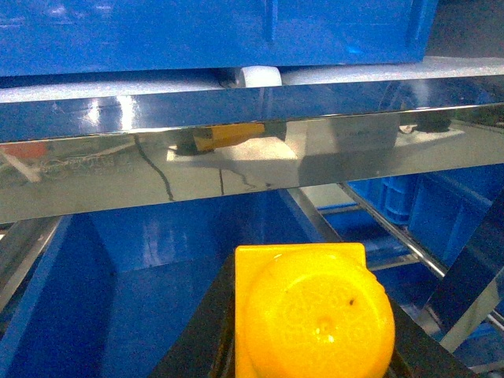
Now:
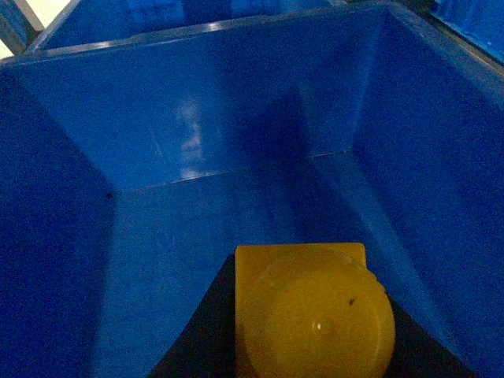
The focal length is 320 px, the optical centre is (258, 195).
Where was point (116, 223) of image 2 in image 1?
[116, 291]
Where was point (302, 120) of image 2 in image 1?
[232, 227]
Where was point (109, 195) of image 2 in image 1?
[112, 274]
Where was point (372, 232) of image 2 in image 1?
hidden
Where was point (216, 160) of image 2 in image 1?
[182, 251]
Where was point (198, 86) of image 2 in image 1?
[175, 209]
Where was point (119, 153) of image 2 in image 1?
[124, 247]
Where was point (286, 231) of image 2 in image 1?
hidden
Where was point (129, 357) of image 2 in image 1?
[125, 361]
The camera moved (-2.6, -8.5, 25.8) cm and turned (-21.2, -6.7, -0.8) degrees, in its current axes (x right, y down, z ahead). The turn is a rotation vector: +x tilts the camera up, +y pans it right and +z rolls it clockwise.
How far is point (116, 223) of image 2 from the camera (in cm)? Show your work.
In image 1: (116, 291)
Lens distortion: small
With the camera's turn undone = (116, 291) rotated by (21.2, 6.7, 0.8) degrees = (163, 167)
Shift in y = 167 − 223 = -56 px
Pixels from centre = 167 − 195 = -28 px
Depth = (focal length × move down − pixels from centre × move ahead) ÷ shift = (320 × (-8.5) − (-28) × 25.8) ÷ (-56) = (-2720 − (-722.4)) ÷ (-56) = -1997.6 ÷ (-56) = 35.7 cm
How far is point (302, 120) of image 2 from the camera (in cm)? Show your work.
In image 1: (232, 227)
Lens distortion: small
With the camera's turn undone = (232, 227) rotated by (21.2, 6.7, 0.8) degrees = (270, 106)
Shift in x = 270 − 302 = -32 px
Pixels from centre = 270 − 258 = 12 px
Depth = (focal length × move right − pixels from centre × move ahead) ÷ shift = (320 × (-2.6) − 12 × 25.8) ÷ (-32) = (-832 − 309.6) ÷ (-32) = -1141.6 ÷ (-32) = 35.7 cm
